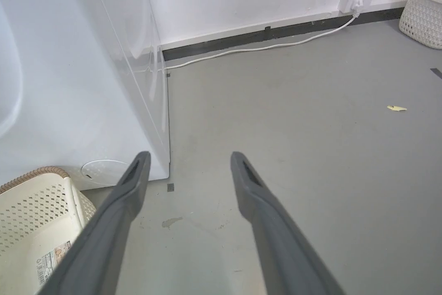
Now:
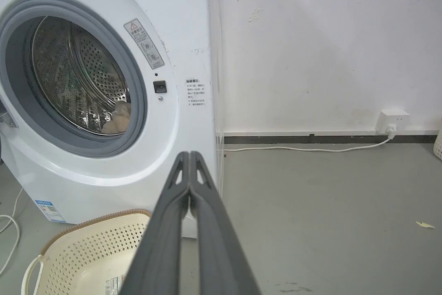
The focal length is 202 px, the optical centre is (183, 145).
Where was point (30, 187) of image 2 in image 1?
out of view
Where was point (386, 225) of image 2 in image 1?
[355, 117]
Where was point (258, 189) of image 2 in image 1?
[210, 106]
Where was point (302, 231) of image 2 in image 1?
[265, 144]
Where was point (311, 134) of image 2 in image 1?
[267, 27]
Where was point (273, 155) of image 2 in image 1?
[224, 63]
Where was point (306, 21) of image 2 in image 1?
out of view
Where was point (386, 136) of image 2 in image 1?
[350, 15]
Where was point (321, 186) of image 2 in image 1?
[282, 88]
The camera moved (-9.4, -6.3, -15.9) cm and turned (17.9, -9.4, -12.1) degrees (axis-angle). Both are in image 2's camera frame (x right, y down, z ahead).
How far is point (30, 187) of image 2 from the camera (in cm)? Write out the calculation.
Match in image 1: out of view, so can't triangulate
Depth by eye ≈ 61.9 cm
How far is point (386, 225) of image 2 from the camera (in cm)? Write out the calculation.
Match in image 1: (355, 117)
Lens distortion: too large to triangulate
Depth by eye ≈ 56.9 cm
